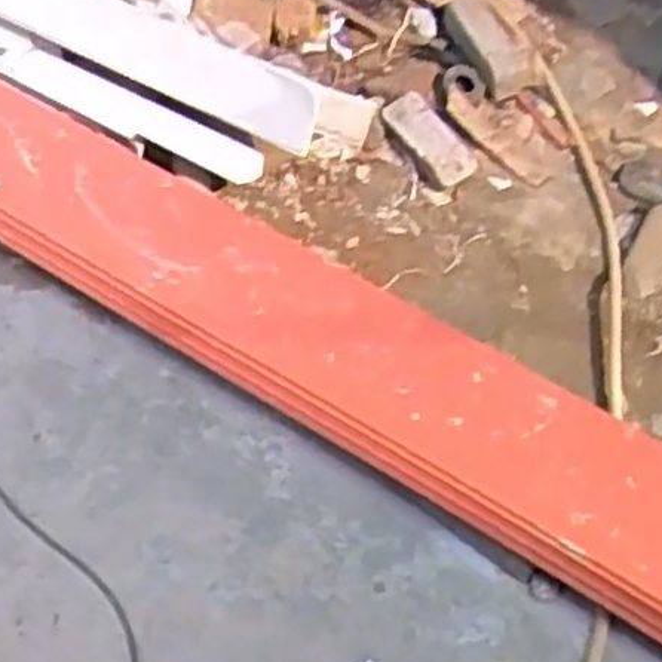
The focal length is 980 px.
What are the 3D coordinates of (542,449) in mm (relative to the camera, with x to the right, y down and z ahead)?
(279, 156, 1305)

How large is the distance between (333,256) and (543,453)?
20.15 inches

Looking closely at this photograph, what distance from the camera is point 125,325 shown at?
1513 millimetres

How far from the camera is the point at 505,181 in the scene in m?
1.729

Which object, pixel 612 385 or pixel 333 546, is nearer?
pixel 333 546

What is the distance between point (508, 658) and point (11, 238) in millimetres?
970

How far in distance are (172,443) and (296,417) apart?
202mm

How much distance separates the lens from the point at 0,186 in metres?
1.484

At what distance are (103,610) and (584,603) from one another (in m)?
0.634

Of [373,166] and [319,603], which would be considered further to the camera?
[373,166]

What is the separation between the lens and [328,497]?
1392 mm

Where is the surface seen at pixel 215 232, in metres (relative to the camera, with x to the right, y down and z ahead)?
(-0.176, -0.151, 1.505)

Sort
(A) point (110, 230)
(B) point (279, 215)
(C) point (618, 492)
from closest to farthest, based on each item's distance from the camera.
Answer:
(C) point (618, 492)
(A) point (110, 230)
(B) point (279, 215)

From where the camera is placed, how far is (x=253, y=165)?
1.579 m

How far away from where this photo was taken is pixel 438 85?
6.020 feet

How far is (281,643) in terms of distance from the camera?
50.49 inches

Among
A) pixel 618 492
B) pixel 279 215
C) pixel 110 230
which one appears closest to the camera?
pixel 618 492

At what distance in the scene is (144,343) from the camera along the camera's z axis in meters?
1.517

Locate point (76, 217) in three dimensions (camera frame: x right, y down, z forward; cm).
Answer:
(-38.7, -17.3, 149.2)

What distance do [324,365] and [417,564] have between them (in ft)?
0.989

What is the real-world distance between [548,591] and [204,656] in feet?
1.520

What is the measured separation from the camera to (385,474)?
53.07 inches

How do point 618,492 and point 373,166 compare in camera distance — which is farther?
point 373,166
